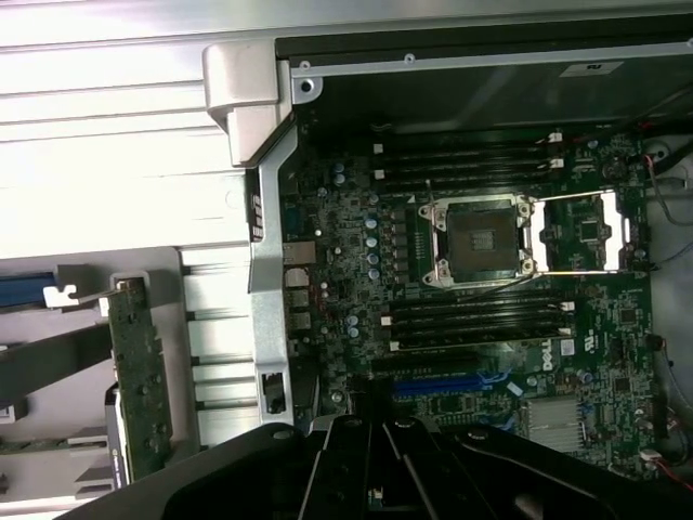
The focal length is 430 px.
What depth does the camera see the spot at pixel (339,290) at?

343 mm.

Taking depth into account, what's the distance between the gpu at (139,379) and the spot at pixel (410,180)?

258 mm.

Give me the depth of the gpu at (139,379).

311 mm.

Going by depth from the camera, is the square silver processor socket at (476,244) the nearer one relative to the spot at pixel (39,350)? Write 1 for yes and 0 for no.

0

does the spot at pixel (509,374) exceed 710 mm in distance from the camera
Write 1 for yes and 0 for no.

0

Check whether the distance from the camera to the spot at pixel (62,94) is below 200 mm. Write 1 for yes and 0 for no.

0

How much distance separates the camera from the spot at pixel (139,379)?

311 mm.

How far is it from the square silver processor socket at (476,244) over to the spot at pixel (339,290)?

119 mm.

